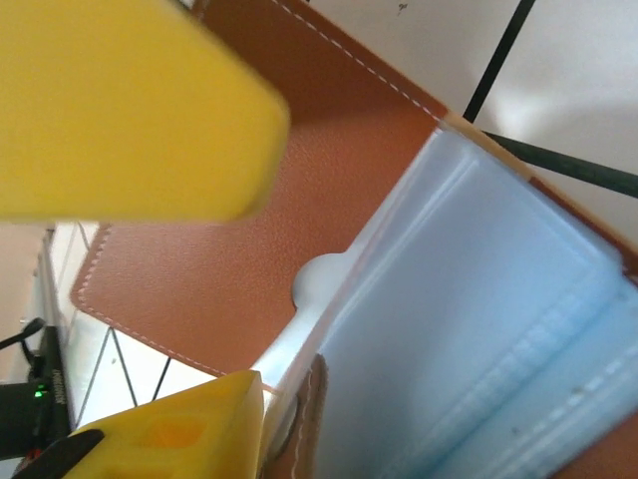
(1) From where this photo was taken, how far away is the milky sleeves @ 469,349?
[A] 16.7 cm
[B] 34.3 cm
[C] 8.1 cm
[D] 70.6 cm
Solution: [C] 8.1 cm
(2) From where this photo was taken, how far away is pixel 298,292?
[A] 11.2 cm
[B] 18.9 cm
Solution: [A] 11.2 cm
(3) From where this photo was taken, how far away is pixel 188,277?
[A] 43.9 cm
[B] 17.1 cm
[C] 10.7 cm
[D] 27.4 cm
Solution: [C] 10.7 cm
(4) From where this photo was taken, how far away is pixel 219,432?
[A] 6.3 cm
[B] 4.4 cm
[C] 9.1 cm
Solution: [A] 6.3 cm
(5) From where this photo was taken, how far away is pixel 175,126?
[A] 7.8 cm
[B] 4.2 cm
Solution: [B] 4.2 cm
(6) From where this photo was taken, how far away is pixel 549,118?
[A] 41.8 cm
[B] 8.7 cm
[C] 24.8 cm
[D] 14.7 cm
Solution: [B] 8.7 cm
